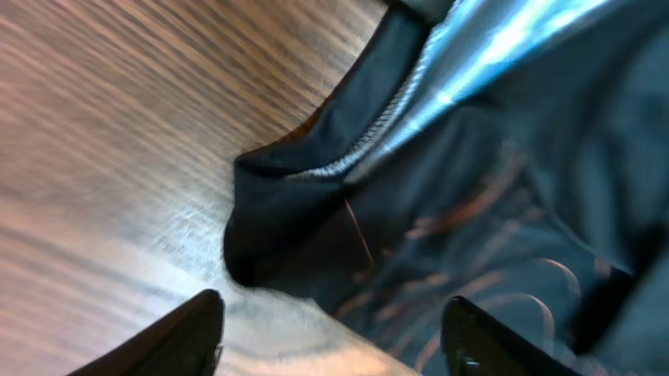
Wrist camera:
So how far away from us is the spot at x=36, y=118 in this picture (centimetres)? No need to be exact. 10
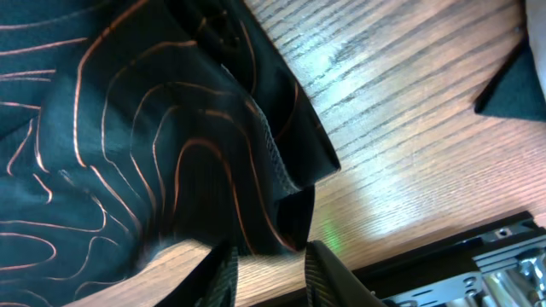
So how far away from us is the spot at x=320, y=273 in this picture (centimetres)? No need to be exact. 7
